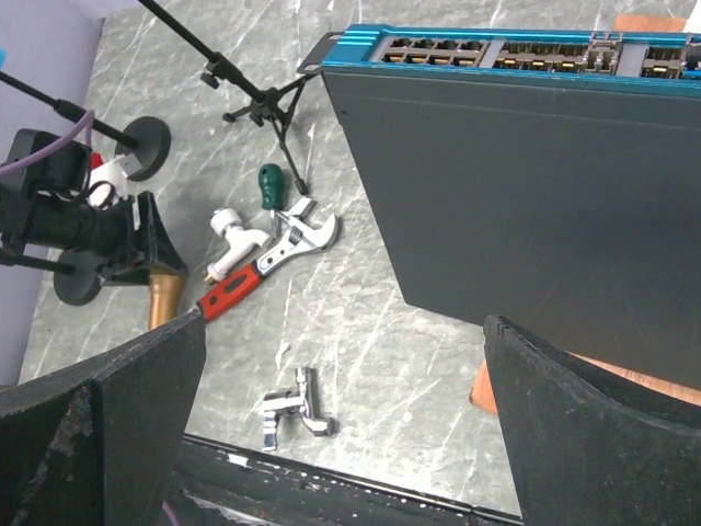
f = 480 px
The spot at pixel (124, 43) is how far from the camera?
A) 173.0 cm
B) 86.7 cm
B)
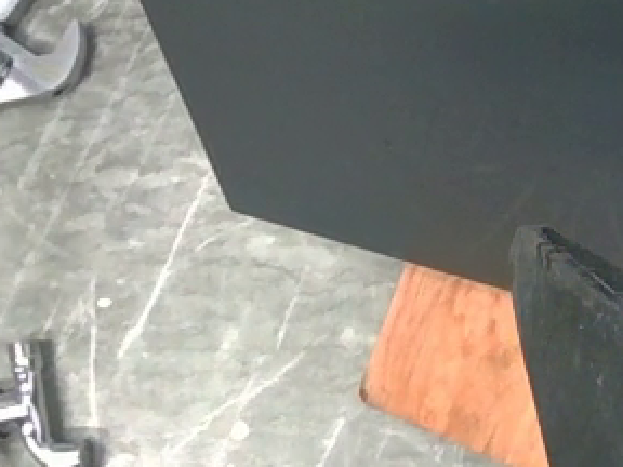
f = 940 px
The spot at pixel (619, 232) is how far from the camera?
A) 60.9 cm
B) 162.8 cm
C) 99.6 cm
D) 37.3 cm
D)
